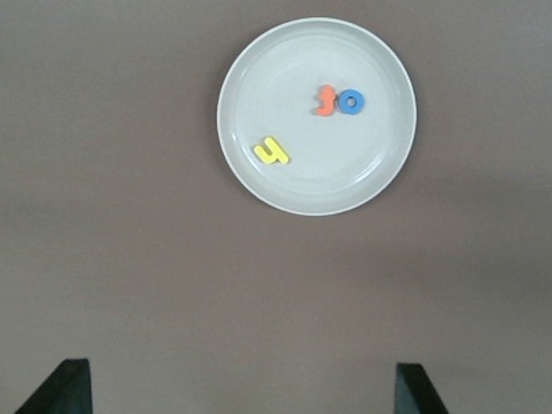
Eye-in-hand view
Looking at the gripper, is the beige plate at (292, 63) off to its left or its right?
Right
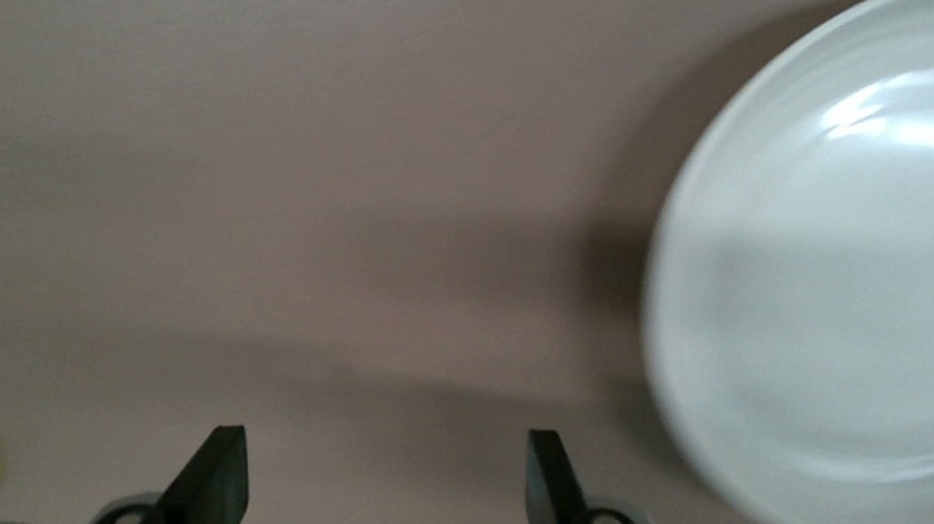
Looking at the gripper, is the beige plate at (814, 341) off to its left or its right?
Right
